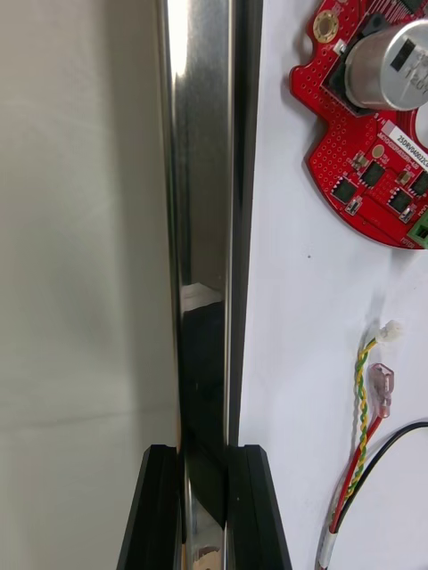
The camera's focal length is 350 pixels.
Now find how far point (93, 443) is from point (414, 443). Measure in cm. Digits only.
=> 18.1
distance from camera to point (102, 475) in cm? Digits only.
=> 16.4
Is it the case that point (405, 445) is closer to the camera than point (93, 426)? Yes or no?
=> no
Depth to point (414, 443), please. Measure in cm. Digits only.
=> 20.5
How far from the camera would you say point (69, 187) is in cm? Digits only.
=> 12.0
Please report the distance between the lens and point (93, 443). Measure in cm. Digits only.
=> 15.6
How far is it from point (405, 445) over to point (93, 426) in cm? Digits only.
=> 17.7
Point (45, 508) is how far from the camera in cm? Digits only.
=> 16.3
